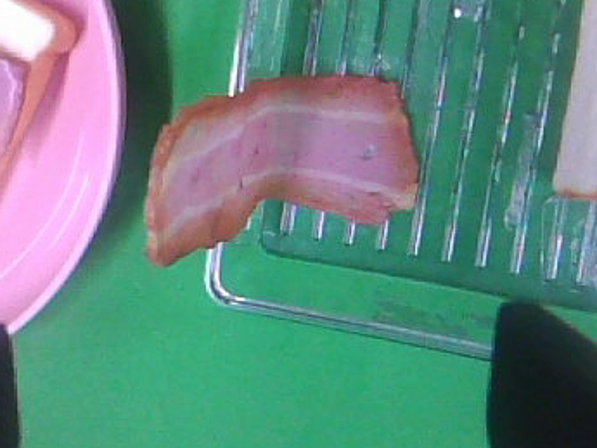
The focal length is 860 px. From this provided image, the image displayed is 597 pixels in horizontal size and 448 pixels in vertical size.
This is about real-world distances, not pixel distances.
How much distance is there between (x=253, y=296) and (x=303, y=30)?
3.78 inches

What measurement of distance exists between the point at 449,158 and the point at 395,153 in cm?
1.9

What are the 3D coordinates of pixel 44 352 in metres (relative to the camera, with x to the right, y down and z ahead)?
(-0.096, 0.048, 0.327)

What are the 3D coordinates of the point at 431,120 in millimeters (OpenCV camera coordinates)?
(45, -35, 293)

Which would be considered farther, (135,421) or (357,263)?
(135,421)

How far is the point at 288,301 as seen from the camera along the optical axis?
0.311m

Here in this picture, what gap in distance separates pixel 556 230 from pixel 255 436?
12.8 cm

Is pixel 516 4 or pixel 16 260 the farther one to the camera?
pixel 16 260

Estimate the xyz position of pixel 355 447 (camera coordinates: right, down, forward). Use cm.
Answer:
(2.0, 7.8, 31.7)

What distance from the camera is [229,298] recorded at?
0.995 ft

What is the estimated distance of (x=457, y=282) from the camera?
301 mm

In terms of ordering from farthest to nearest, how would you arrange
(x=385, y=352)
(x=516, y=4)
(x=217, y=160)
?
(x=385, y=352), (x=516, y=4), (x=217, y=160)

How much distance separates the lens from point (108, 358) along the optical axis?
324mm

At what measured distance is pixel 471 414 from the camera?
310 mm

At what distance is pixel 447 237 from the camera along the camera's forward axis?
0.298 meters

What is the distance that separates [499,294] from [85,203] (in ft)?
0.472

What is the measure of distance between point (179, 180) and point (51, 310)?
0.417 feet

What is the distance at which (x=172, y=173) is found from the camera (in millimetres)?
216

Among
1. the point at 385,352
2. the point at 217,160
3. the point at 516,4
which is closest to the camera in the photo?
the point at 217,160

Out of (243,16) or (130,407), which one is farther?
(130,407)

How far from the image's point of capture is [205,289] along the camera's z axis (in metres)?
0.314

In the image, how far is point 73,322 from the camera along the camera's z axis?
0.323 meters

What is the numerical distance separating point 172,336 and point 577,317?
140mm
